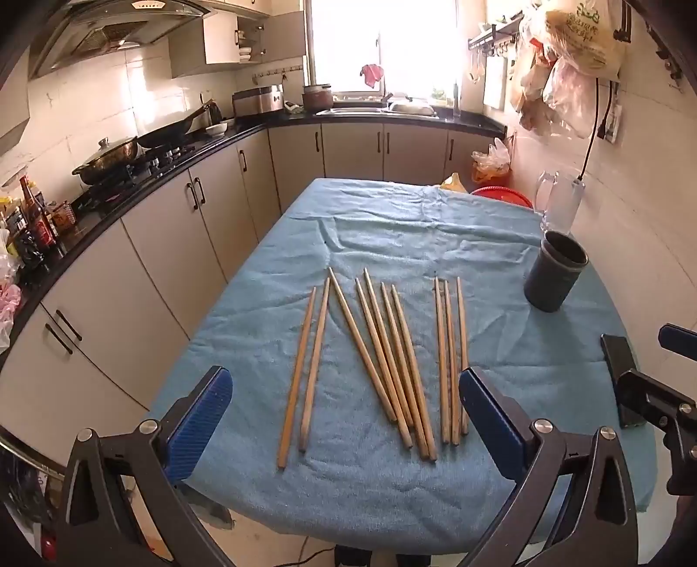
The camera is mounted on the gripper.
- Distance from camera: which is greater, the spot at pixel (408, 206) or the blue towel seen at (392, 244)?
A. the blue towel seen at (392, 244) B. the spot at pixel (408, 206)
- B
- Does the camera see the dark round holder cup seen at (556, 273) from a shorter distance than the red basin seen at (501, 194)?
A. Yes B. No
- A
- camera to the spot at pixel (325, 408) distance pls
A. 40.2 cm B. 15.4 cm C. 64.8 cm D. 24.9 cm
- D
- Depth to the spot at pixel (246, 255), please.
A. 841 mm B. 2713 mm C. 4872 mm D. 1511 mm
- D
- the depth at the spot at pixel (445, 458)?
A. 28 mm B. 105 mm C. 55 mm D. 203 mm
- D
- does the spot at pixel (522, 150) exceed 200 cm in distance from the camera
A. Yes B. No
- B
